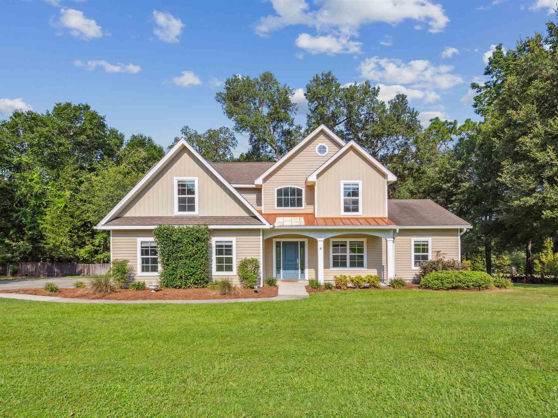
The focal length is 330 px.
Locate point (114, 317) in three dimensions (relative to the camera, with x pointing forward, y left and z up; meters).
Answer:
(9.78, 4.75, -3.14)

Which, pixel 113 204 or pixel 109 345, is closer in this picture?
pixel 109 345

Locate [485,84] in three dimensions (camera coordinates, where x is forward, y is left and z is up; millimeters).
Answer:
(27842, -17818, 10740)

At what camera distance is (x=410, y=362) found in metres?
5.75

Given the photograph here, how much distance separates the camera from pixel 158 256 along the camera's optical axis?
15272 millimetres

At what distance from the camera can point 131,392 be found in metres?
4.82

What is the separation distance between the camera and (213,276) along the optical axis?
15.5 metres

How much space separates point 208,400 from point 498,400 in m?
3.95

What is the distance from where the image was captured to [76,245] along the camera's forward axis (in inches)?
978

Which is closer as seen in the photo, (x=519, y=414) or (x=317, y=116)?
(x=519, y=414)

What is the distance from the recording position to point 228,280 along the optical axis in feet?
45.5

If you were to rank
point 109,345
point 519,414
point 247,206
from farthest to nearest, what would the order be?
point 247,206
point 109,345
point 519,414

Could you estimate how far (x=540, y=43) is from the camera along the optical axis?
19.4 meters

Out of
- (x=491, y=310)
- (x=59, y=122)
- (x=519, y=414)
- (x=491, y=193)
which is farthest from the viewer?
(x=59, y=122)

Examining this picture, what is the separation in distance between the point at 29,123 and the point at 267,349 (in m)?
37.1

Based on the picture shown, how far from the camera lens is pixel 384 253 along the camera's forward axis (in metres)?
17.4

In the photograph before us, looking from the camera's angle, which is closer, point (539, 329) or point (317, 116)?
point (539, 329)

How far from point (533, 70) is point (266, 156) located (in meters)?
25.1

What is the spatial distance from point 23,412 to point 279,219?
44.3ft

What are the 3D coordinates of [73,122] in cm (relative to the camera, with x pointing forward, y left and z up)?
(3520, 2134, 905)

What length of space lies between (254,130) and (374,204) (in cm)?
2208

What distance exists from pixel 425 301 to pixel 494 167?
661 inches

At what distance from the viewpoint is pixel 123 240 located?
15708 millimetres
